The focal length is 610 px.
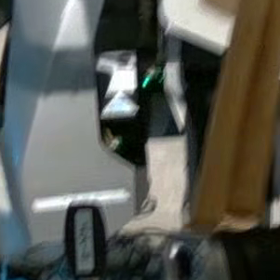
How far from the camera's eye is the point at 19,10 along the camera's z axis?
0.56 meters

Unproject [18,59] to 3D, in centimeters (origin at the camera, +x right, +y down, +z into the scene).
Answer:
(-12.1, -7.9, 60.4)

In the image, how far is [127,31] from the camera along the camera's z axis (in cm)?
62.7

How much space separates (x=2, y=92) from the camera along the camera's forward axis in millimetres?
650

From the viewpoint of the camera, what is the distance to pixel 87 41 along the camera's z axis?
1.950ft

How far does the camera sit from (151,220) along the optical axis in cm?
122.3

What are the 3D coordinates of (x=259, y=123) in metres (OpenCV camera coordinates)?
(0.023, -0.003, 0.116)

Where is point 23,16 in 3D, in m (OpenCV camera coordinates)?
(-0.108, -0.114, 0.566)

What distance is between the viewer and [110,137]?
2.335 feet

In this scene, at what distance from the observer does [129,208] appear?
0.79m

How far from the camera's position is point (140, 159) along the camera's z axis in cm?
74.1

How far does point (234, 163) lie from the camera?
4.42 inches
